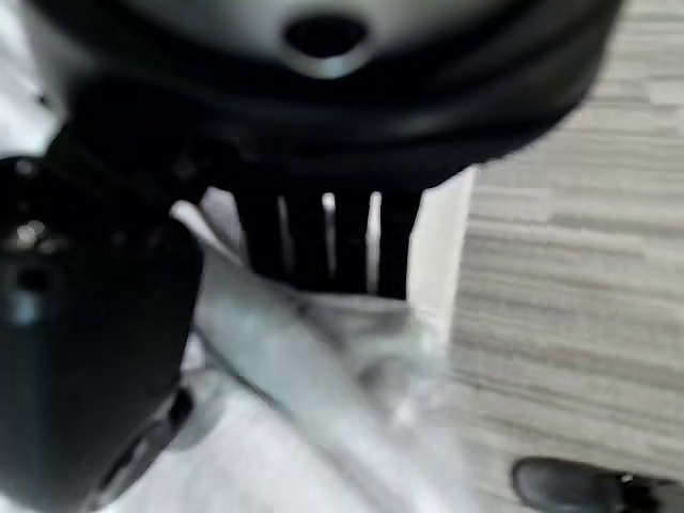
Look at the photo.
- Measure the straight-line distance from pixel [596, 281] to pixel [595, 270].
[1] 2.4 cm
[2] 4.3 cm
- [1] 2.4 cm
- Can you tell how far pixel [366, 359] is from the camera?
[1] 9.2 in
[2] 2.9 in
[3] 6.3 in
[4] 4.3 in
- [4] 4.3 in
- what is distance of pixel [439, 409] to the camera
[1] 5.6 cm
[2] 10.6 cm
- [2] 10.6 cm
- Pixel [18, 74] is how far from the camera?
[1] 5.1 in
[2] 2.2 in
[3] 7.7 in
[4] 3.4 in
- [1] 5.1 in
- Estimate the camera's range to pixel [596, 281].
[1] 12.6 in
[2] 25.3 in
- [2] 25.3 in
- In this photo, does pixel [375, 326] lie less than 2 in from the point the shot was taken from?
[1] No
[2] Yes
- [1] No
